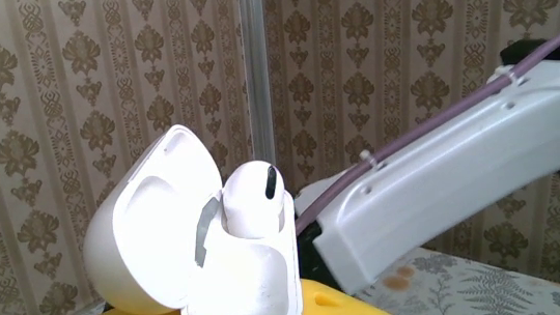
**If someone pokes the right side of the earbud located at <253, 192> from the camera's perspective, does it slide farther or closer with respect to the lid?**
closer

**If the camera image is displayed rotated a half-turn, which side, right or left, would the lid be on relative to the earbud located at <253, 192>?**
right

